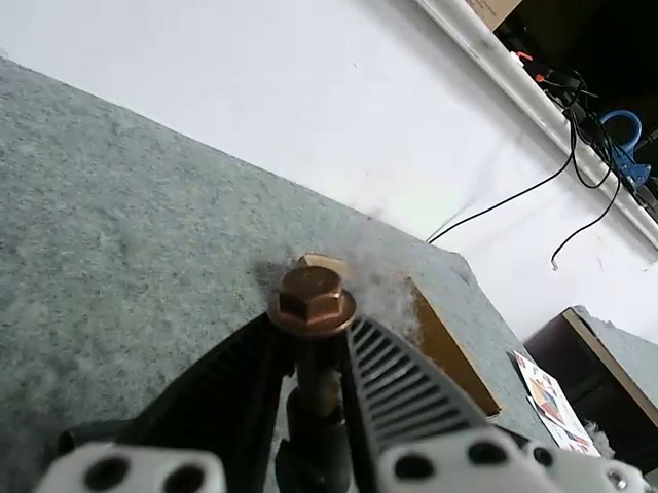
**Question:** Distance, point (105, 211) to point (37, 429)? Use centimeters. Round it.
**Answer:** about 16cm

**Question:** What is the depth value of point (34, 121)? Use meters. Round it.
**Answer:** about 0.33m

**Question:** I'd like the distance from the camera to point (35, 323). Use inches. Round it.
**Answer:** about 9in

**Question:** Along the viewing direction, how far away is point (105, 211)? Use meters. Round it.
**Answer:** about 0.31m

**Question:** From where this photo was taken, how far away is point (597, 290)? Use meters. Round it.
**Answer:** about 1.04m

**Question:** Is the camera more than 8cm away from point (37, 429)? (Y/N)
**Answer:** Y

